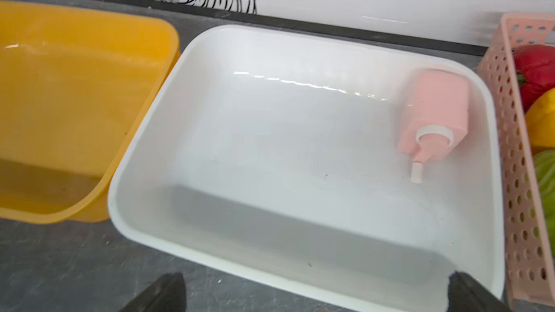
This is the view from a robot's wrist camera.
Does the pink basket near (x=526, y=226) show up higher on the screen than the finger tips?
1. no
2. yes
2.
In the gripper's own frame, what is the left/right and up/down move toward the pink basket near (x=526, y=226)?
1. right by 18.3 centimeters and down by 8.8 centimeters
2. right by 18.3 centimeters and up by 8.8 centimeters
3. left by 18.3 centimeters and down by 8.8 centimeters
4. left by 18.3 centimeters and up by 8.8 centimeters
1.
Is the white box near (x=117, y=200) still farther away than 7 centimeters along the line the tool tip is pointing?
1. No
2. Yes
2.
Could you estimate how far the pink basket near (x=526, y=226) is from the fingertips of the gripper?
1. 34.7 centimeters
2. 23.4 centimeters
2.
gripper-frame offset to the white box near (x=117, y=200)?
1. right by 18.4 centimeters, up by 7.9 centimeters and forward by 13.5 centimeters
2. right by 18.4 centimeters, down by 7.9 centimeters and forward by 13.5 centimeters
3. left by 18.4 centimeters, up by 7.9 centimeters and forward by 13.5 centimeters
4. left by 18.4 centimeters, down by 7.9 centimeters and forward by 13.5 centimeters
4.
